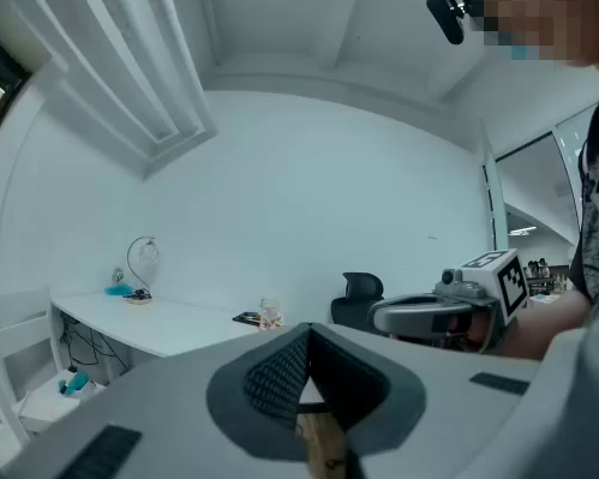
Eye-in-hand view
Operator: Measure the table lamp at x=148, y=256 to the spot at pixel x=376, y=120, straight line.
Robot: About 2014 mm.
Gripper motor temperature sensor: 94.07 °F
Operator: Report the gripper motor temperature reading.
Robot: 94.07 °F
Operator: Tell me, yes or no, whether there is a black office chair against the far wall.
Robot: Yes, there is.
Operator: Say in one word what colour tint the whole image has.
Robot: Bluish
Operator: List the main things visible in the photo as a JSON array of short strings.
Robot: ["gripper jaws", "white desk", "lamp with curved stand", "black office chair", "white chair", "cables", "hand-held device with black-and-white marker", "person", "white wall"]
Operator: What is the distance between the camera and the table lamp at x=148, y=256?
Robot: The camera is 914 mm from the table lamp at x=148, y=256.
